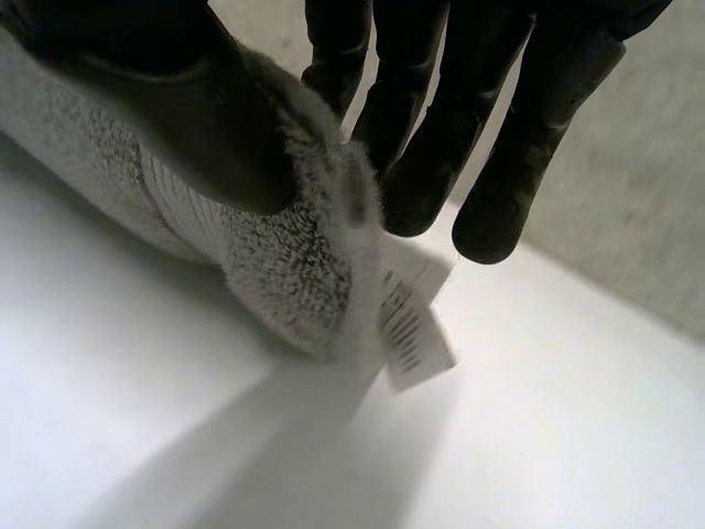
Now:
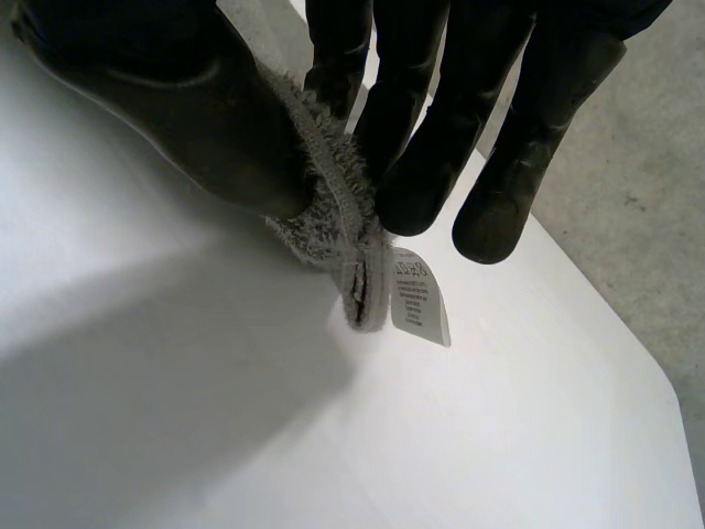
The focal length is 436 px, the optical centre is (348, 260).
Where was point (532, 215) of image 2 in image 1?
[563, 257]
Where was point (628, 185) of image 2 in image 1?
[647, 209]
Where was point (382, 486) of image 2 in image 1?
out of view
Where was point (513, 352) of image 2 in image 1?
[599, 396]
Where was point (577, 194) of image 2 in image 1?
[601, 228]
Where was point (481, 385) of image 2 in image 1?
[582, 437]
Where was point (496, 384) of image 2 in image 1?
[595, 433]
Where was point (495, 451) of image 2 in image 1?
[621, 504]
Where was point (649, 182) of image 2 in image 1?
[667, 202]
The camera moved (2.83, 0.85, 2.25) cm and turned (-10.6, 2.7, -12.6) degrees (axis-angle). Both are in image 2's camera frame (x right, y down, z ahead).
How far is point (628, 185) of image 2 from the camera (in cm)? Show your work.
Same point in image 1: (647, 209)
Lens distortion: small
Corrected for the turn = (647, 209) rotated by (10.6, -2.7, 12.6) degrees = (637, 193)
Parallax in x = 637 - 628 = 9 px, too small to triangulate
Depth by eye ≈ 55.7 cm
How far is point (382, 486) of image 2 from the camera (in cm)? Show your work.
Same point in image 1: out of view, so can't triangulate
Depth by eye ≈ 18.7 cm
